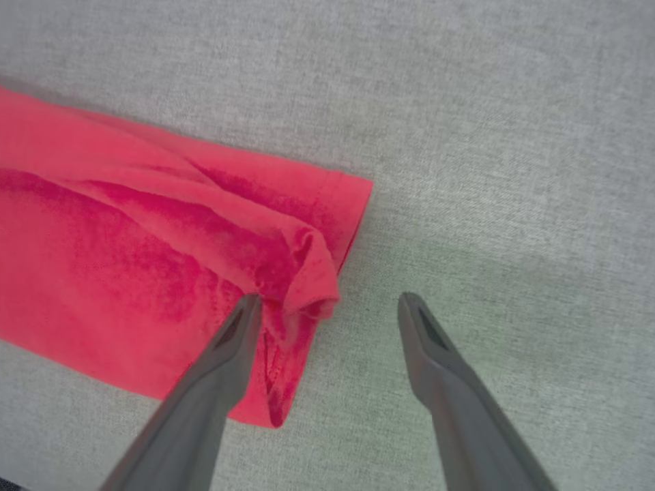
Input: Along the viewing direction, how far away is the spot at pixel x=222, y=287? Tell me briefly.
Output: From the lens, the spot at pixel x=222, y=287 is about 0.136 m away.
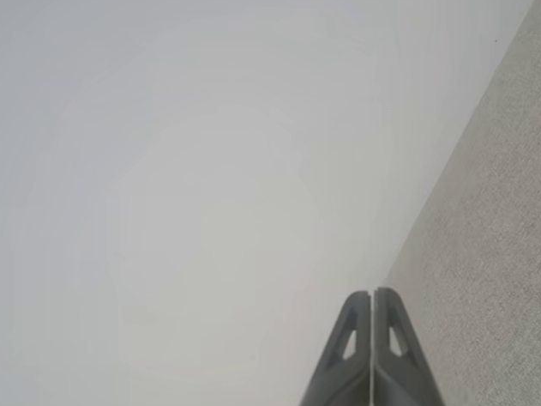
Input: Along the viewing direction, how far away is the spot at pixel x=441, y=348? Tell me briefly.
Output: From the lens, the spot at pixel x=441, y=348 is about 0.268 m away.
